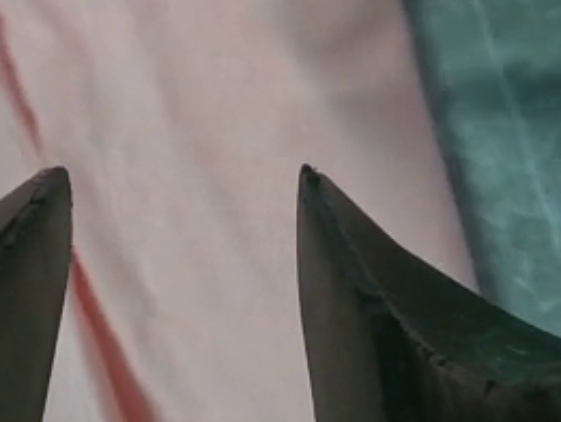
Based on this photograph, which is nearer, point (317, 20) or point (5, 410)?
point (5, 410)

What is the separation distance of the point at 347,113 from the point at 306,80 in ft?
0.037

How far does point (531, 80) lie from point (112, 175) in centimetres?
11.2

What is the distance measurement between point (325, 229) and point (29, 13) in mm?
129

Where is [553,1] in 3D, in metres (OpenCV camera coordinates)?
(0.048, -0.037, 0.150)

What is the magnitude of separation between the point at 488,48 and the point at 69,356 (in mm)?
151

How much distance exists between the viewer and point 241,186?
20.5 centimetres

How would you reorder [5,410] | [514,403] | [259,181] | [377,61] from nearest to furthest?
[514,403] < [5,410] < [377,61] < [259,181]

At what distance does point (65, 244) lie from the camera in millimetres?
142

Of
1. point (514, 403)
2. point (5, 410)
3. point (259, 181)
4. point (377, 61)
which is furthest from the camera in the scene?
point (259, 181)

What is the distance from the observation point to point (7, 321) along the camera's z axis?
10.5 cm

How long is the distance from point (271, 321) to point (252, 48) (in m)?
0.072

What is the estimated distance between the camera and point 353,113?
0.592ft

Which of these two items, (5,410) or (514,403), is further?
(5,410)

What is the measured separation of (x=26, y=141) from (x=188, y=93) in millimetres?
59

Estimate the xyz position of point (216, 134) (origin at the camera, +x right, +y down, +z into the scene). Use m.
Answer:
(-0.016, -0.018, 0.202)

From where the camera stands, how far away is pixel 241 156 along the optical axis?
0.201 m

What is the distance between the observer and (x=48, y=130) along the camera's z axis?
22.6cm

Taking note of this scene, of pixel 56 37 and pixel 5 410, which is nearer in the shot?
pixel 5 410

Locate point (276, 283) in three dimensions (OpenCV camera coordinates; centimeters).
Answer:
(-0.1, 1.7, 21.4)

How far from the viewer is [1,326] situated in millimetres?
102

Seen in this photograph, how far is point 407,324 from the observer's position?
84mm

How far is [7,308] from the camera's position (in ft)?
0.343
